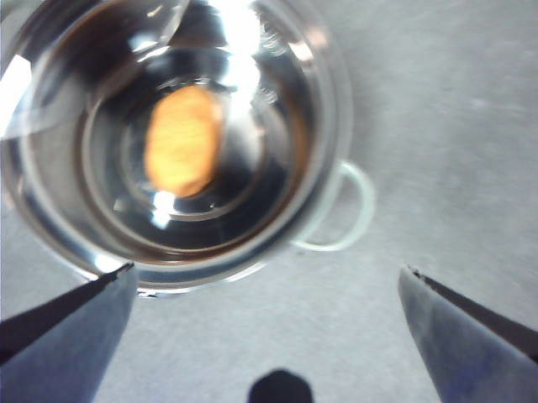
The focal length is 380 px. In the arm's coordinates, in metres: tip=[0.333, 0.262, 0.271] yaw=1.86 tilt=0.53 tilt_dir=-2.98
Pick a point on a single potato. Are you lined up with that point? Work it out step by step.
Single potato: pixel (186, 138)
Going straight down, the gripper lands at: (260, 267)
Gap right in the image ≈ -0.056 m
Gap up in the image ≈ 0.095 m
Image right, in the arm's axes = (cos(yaw), sin(yaw)) = (cos(1.86), sin(1.86)) = (-0.285, 0.958)
Image up, in the arm's axes = (-sin(yaw), cos(yaw)) = (-0.958, -0.285)
Move = gap right * image right + gap up * image up = -0.056 * (-0.285, 0.958) + 0.095 * (-0.958, -0.285) = (-0.075, -0.081) m
Target = tip + move = (0.333, 0.262) + (-0.075, -0.081) = (0.258, 0.181) m
Distance to move = sqrt((-0.075)^2 + (-0.081)^2) = 0.110 m
Lined up (within 0.02 m)? 0.110 >= 0.02, so no
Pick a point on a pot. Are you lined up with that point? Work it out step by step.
Pot: pixel (332, 101)
Going straight down, the gripper lands at: (260, 267)
Gap right in the image ≈ 0.050 m
Gap up in the image ≈ 0.121 m
Image right, in the arm's axes = (cos(yaw), sin(yaw)) = (cos(1.86), sin(1.86)) = (-0.285, 0.958)
Image up, in the arm's axes = (-sin(yaw), cos(yaw)) = (-0.958, -0.285)
Move = gap right * image right + gap up * image up = 0.050 * (-0.285, 0.958) + 0.121 * (-0.958, -0.285) = (-0.130, 0.013) m
Target = tip + move = (0.333, 0.262) + (-0.130, 0.013) = (0.203, 0.275) m
Distance to move = sqrt((-0.130)^2 + 0.013^2) = 0.131 m
Lined up (within 0.02 m)? 0.131 >= 0.02, so no
